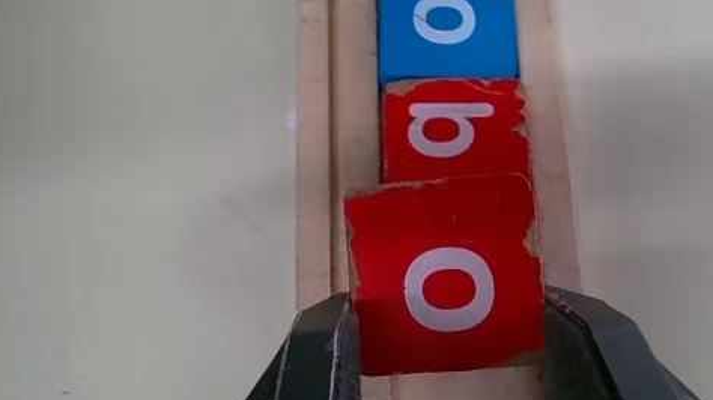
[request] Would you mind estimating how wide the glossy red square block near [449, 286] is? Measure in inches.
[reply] The real-world width of the glossy red square block near [449, 286] is close to 1.2 in.
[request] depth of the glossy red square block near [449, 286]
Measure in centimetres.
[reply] The glossy red square block near [449, 286] is at a depth of 9.4 cm.
